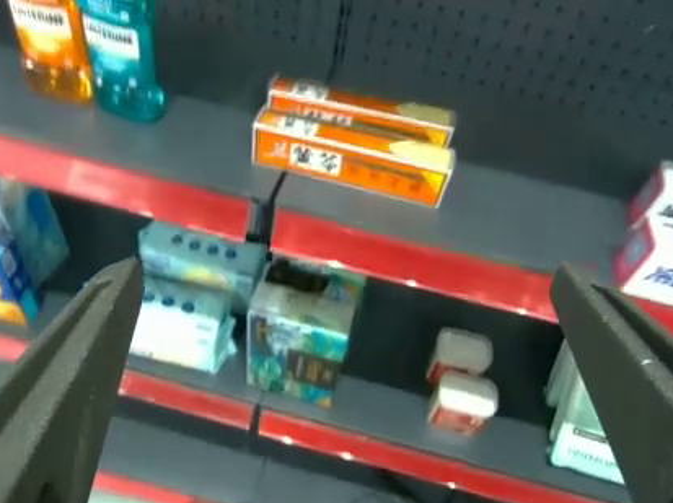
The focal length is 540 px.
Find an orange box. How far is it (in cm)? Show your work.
Pixel: (299, 96)
Edges: (269, 91), (453, 129)
Apparent size = √((453 − 269)² + (129 − 91)²) = 188 px
Actual size ≈ 18.4 cm
Distance = focal length × actual size / apparent size = 540 × 18.4 / 188 = 52.9 cm
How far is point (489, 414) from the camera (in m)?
0.755
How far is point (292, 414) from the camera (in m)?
0.780
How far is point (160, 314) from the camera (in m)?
0.749
